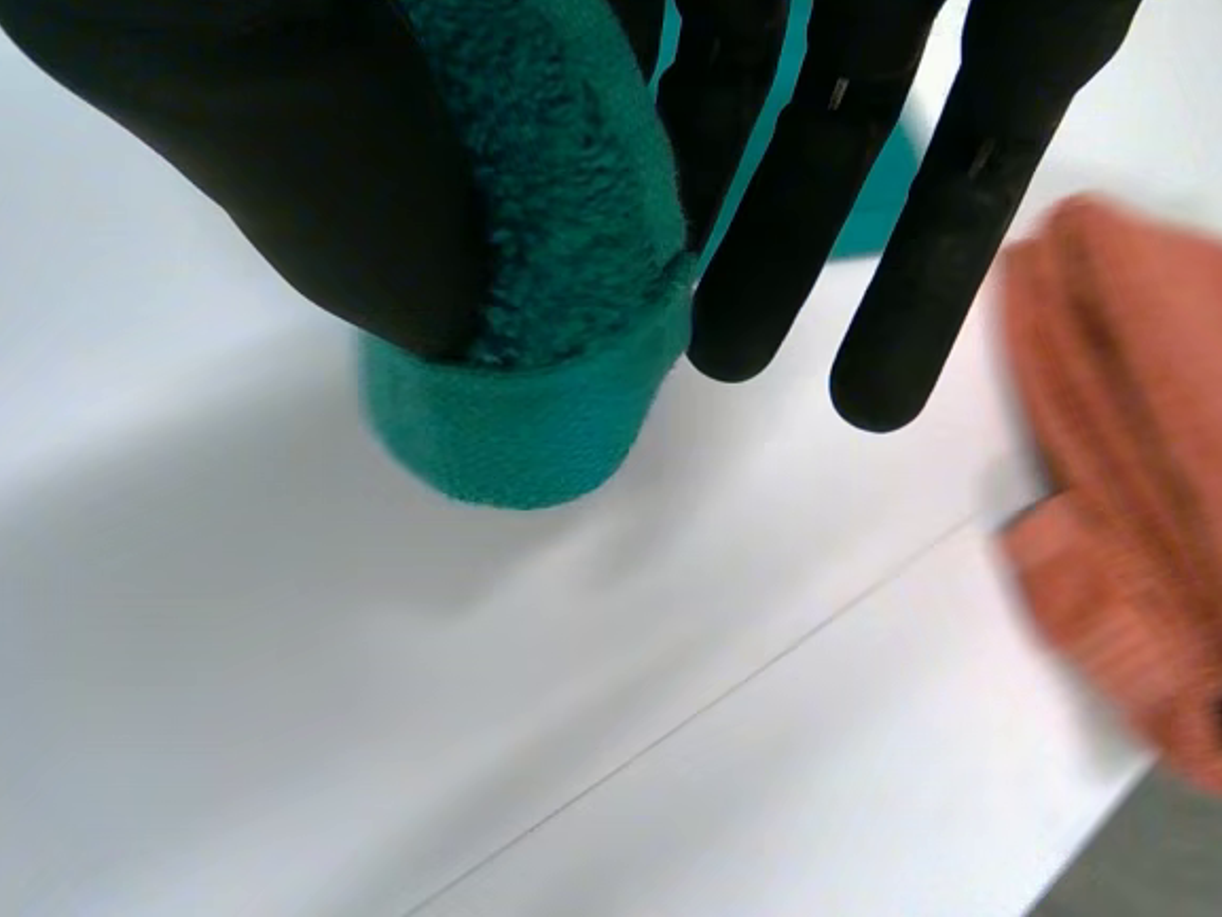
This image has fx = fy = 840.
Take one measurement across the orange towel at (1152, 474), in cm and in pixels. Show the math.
True size: about 21.0 cm
Opposite edges: (1152, 219), (1152, 746)
Size in pixels = 746 - 219 = 527 px
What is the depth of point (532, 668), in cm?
22.5
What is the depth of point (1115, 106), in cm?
44.8
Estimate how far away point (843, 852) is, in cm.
25.5
